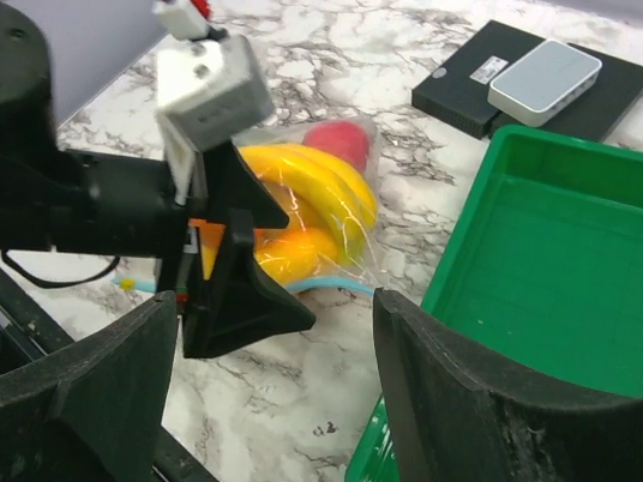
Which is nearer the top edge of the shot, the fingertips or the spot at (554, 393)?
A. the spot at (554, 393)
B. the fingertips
B
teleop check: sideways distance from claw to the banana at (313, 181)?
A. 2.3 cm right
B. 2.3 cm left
A
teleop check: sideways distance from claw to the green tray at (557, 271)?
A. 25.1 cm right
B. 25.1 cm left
A
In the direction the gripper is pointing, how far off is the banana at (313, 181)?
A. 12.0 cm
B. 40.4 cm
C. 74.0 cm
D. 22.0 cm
D
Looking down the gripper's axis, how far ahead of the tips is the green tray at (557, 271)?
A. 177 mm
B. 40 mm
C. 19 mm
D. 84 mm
A
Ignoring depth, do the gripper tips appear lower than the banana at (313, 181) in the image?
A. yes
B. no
A
